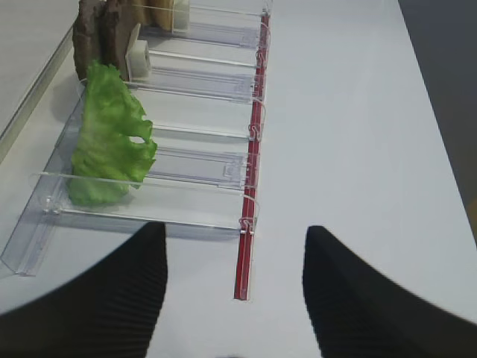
From the jaws, how far left or right is the lettuce in inches? 4.1 in to the left.
Which horizontal and vertical shift centers the end effector on the red strip in inches? 0.2 in to the right, 4.4 in down.
Given the gripper's current pointing direction, how far ahead of the fingertips is the red strip in inches? 5.5 in.
How far should the end effector advance along its axis to be level with the lettuce in inches? 6.7 in.
